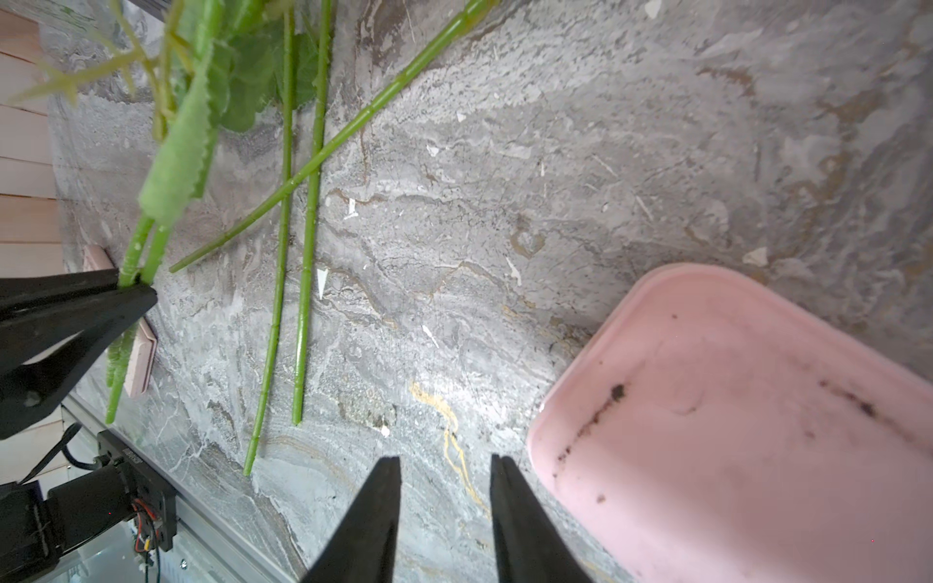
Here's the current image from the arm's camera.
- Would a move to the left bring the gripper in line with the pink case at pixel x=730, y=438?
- No.
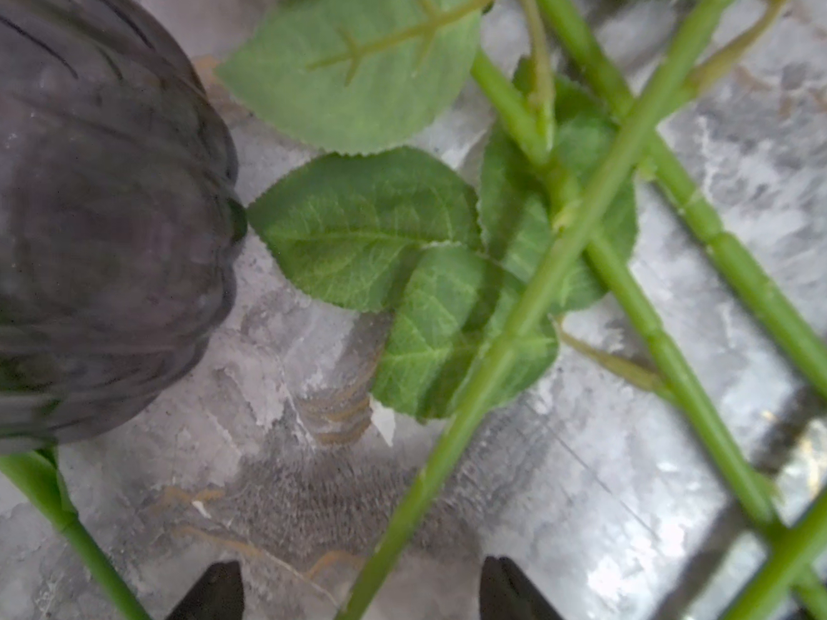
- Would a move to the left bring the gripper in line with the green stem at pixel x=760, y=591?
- No.
